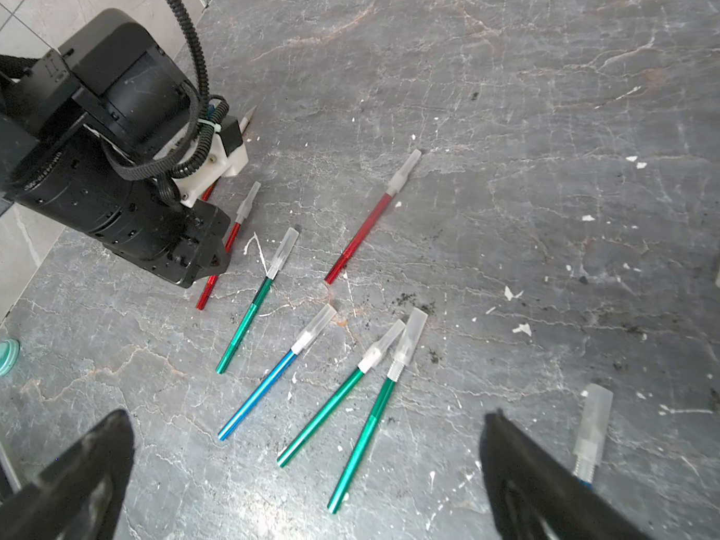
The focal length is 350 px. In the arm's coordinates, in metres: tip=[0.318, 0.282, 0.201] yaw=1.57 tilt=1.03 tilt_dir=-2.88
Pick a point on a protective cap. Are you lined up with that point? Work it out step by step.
Protective cap: at (327, 313)
Going straight down, the gripper lands at: (418, 434)
Gap right in the image ≈ -0.062 m
Gap up in the image ≈ 0.084 m
Image right, in the arm's axes = (cos(yaw), sin(yaw)) = (cos(1.57), sin(1.57)) = (0.001, 1.000)
Image up, in the arm's axes = (-sin(yaw), cos(yaw)) = (-1.000, 0.001)
Move = gap right × image right + gap up × image up = -0.062 × (0.001, 1.000) + 0.084 × (-1.000, 0.001) = (-0.084, -0.062) m
Goal = tip + move = (0.318, 0.282) + (-0.084, -0.062) = (0.234, 0.220) m
Length of the move = √((-0.084)² + (-0.062)²) = 0.104 m
Lined up (within 0.02 m)? 0.104 ≥ 0.02, so no
